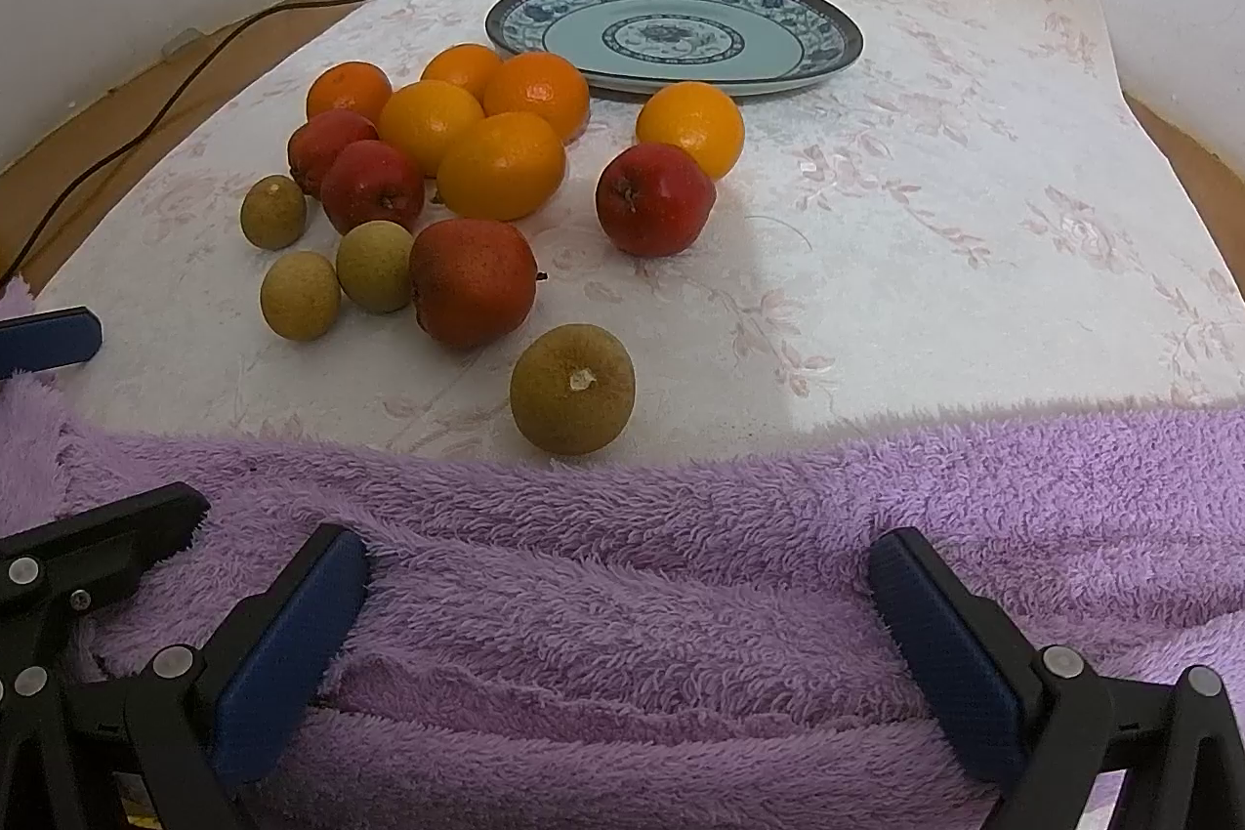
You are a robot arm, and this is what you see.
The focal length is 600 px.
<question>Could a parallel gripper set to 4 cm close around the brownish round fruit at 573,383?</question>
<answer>yes</answer>
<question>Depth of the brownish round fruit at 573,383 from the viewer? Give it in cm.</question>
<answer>11.5 cm</answer>
